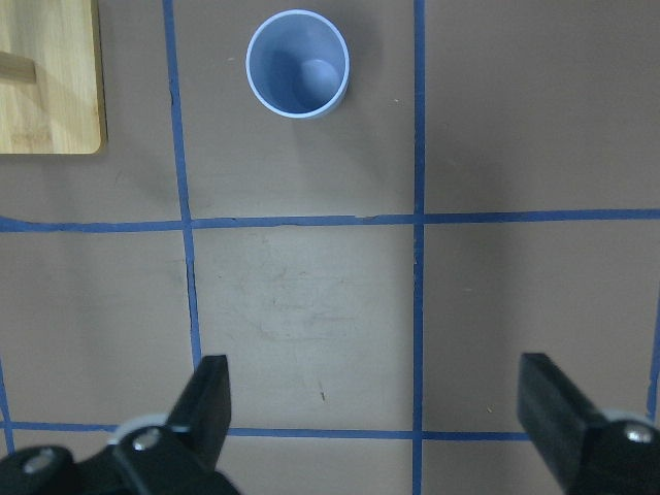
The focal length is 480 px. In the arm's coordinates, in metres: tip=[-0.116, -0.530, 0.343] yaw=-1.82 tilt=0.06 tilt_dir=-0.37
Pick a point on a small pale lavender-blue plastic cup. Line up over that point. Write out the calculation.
Small pale lavender-blue plastic cup: at (296, 59)
Spot straight below the gripper: (355, 235)
Error right in the image ≈ -0.053 m
Error up in the image ≈ 0.171 m
Image right, in the arm's axes = (cos(yaw), sin(yaw)) = (cos(-1.82), sin(-1.82)) = (-0.247, -0.969)
Image up, in the arm's axes = (-sin(yaw), cos(yaw)) = (0.969, -0.247)
Move = error right · image right + error up · image up = -0.053 · (-0.247, -0.969) + 0.171 · (0.969, -0.247) = (0.179, 0.009) m
Target = tip + move = (-0.116, -0.530) + (0.179, 0.009) = (0.063, -0.521) m
Distance to move = √(0.179² + 0.009²) = 0.179 m
Lined up before the move (within 0.02 m)? 0.179 ≥ 0.02, so no
